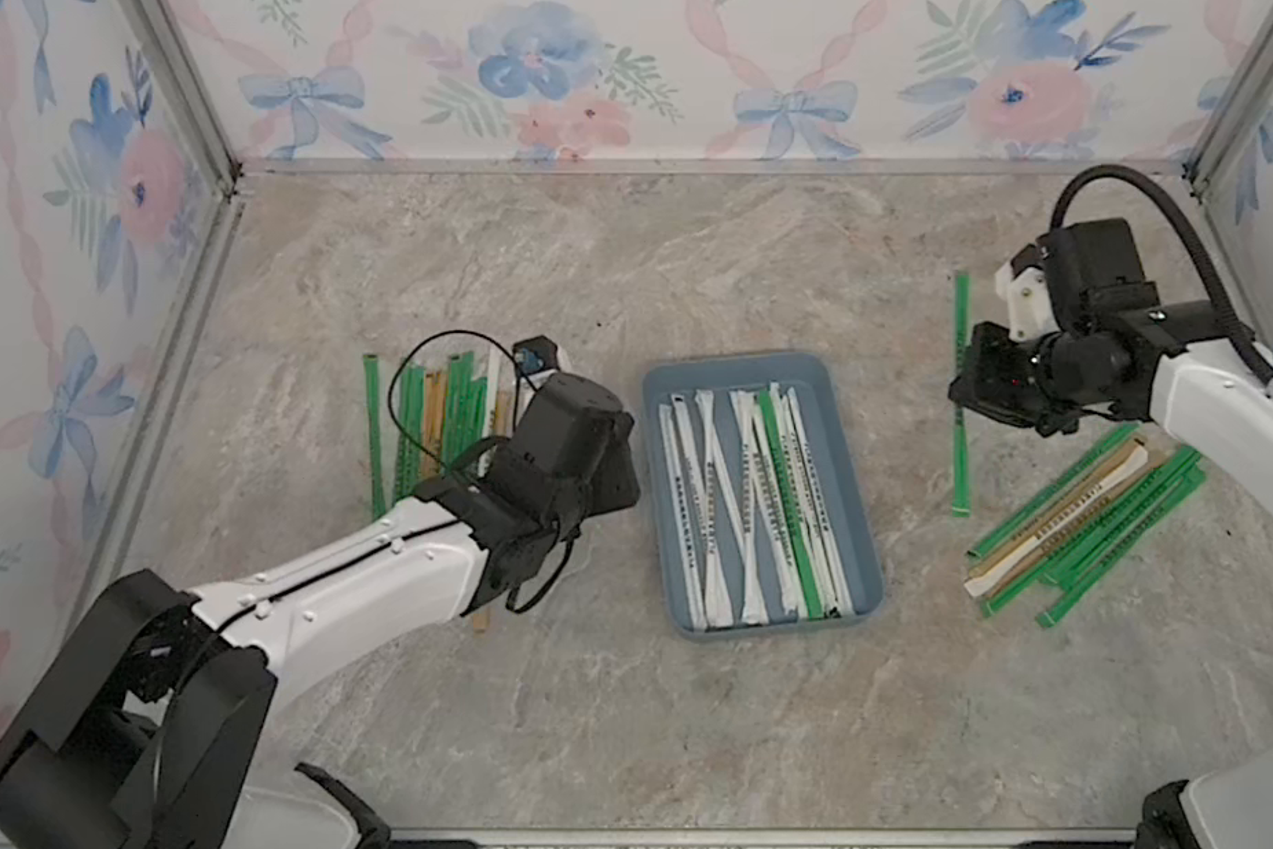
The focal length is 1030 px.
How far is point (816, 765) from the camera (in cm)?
82.1
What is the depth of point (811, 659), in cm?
87.5
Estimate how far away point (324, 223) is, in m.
1.18
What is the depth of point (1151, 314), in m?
0.66
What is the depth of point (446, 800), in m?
0.81
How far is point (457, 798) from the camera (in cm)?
80.5
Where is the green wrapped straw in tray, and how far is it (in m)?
(767, 406), 1.020 m
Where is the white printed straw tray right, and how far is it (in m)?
(838, 600), 0.897 m
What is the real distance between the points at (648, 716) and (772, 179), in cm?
63.4
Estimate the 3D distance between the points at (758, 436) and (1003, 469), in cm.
23.7
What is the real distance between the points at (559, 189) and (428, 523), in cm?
65.6
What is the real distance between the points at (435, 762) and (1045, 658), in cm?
51.5
